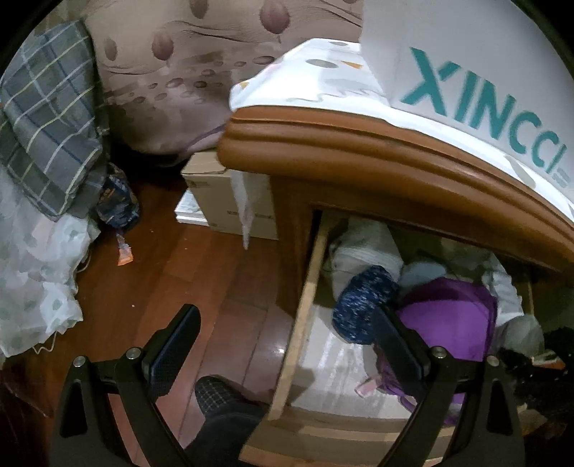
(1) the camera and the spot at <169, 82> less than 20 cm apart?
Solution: no
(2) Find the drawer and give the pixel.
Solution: <298, 331>
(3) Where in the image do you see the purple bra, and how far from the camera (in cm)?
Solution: <452, 323>, 16.7 cm
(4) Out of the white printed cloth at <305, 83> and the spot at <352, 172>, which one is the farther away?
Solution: the white printed cloth at <305, 83>
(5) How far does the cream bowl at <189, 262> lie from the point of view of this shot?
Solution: no cream bowl visible
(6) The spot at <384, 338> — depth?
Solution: approximately 8.9 cm
